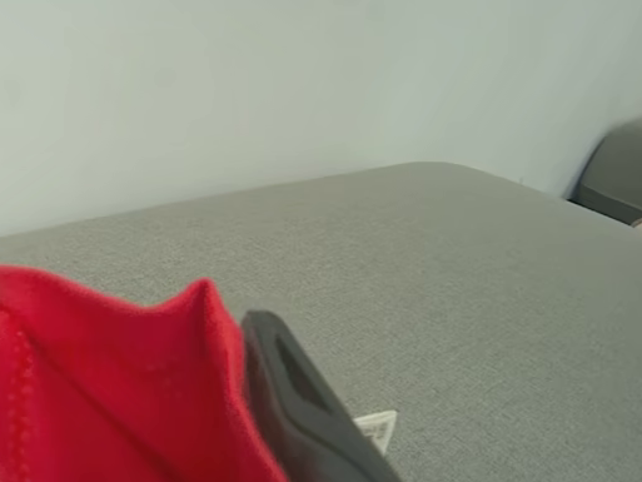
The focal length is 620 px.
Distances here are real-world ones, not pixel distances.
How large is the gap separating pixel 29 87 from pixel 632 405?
485 millimetres

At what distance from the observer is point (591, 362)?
0.499 metres

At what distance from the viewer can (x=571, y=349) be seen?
50.5 cm

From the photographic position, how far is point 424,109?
0.890m

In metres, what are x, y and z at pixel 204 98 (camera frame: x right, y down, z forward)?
(-0.110, -0.138, 0.598)

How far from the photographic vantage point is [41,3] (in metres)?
0.428

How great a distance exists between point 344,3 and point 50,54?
33.5cm

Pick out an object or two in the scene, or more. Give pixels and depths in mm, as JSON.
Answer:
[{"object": "seat", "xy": [532, 343], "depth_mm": 489}]

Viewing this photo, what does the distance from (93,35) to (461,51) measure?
0.542 meters

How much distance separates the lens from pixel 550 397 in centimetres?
43.0

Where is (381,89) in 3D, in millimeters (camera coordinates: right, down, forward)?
(66, -178, 798)

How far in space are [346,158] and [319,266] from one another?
1.112ft

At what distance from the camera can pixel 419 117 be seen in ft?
2.919

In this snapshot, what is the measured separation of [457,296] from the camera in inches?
20.53

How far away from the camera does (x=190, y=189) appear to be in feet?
2.092
